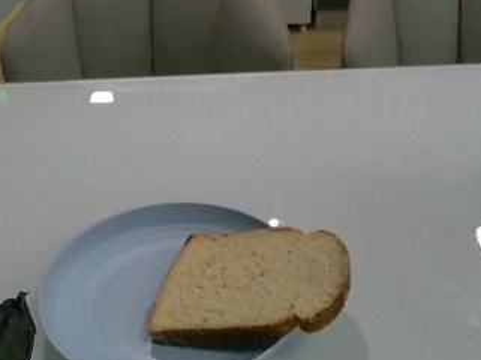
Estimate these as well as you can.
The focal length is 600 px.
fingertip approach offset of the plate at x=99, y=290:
28.0 cm
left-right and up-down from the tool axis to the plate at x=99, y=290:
Left: 9.1 cm, down: 25.2 cm
